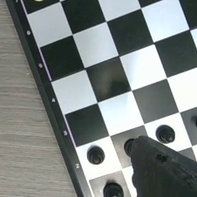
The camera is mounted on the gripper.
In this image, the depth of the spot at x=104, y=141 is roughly 34.4 centimeters.
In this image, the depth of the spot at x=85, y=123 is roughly 34.3 centimeters.
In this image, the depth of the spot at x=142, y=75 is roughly 34.2 centimeters.
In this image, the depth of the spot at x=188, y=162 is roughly 11.6 centimeters.
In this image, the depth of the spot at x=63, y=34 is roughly 33.8 centimeters.
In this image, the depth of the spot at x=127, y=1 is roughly 33.8 centimeters.
